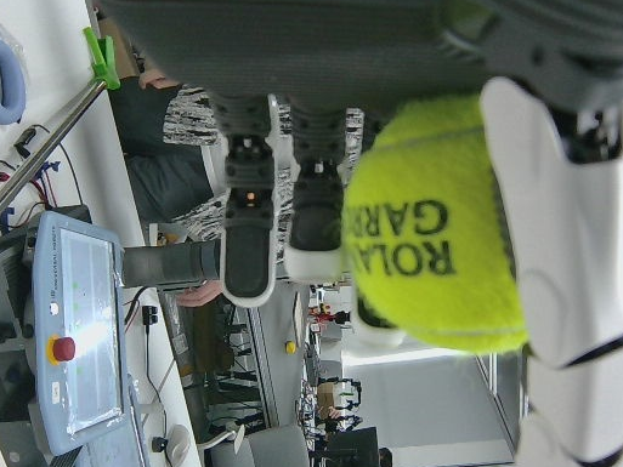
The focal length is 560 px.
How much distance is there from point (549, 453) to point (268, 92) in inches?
3.48

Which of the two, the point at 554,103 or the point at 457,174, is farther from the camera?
the point at 457,174

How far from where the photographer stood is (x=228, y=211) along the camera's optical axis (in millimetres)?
209

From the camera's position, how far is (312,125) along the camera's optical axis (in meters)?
0.182

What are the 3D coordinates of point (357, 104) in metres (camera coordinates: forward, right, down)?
(0.115, 0.009, -0.026)

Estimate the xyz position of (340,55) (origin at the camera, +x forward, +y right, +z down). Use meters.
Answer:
(0.096, 0.005, -0.030)

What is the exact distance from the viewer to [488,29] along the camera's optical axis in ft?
0.257

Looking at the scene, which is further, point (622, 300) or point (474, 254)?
point (474, 254)

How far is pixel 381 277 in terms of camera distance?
152 millimetres

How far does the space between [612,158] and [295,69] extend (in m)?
0.055

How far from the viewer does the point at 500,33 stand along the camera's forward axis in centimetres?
7.8

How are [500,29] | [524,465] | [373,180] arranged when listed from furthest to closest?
1. [373,180]
2. [524,465]
3. [500,29]

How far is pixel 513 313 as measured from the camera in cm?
12.3

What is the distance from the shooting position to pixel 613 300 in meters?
0.087

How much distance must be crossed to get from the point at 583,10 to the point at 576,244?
35 millimetres

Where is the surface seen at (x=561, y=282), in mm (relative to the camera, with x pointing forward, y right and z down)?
(88, 40, 8)

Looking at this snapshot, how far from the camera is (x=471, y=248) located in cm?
12.0

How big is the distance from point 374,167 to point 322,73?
0.047 metres

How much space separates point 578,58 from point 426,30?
24mm

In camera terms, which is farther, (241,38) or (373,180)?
(373,180)

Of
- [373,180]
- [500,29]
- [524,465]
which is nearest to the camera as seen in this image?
[500,29]

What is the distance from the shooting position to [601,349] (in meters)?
0.092

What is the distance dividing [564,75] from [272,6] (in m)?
0.045
